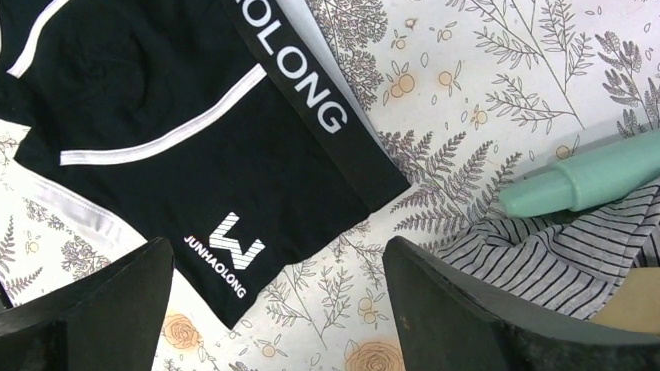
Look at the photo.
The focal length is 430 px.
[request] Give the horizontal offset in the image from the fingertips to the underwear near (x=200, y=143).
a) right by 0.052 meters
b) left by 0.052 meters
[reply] b)
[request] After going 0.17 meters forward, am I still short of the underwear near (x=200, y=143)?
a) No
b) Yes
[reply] a)
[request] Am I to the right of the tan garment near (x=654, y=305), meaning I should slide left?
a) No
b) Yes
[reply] a)
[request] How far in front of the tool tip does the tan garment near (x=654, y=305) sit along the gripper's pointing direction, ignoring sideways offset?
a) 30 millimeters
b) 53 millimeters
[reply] a)
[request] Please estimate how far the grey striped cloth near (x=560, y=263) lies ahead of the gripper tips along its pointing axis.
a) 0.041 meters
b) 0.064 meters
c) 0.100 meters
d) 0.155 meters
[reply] a)
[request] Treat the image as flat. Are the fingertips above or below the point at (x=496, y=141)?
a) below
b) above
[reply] a)
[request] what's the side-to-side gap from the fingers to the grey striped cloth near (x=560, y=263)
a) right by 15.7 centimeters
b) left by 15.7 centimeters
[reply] a)
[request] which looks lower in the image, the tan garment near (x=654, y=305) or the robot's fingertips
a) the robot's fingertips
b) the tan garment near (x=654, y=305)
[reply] b)
